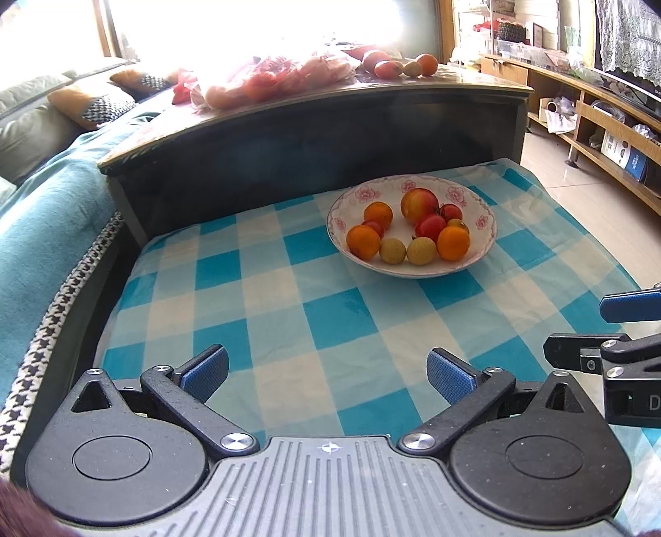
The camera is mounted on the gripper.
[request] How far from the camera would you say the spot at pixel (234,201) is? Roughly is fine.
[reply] 15 in.
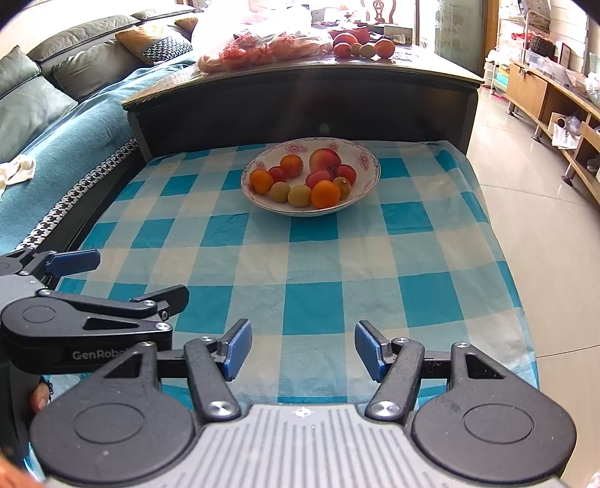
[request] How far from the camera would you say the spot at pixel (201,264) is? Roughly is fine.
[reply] 12 in.
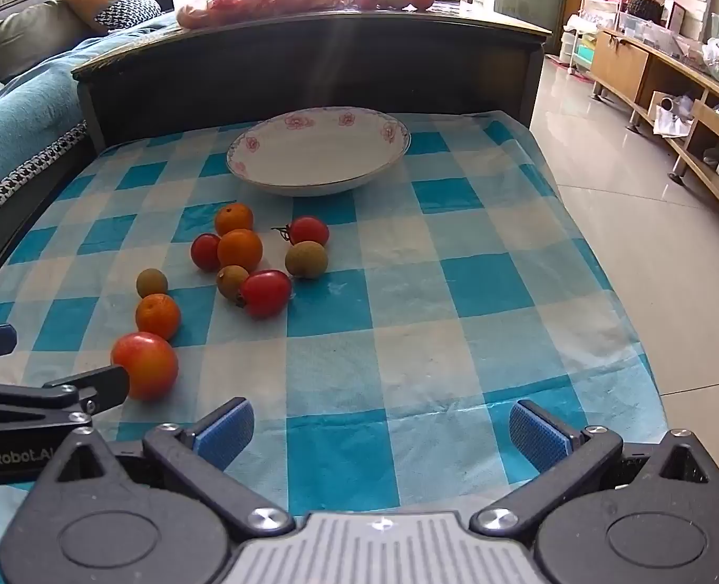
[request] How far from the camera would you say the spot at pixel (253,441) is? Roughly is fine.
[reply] 7 in.
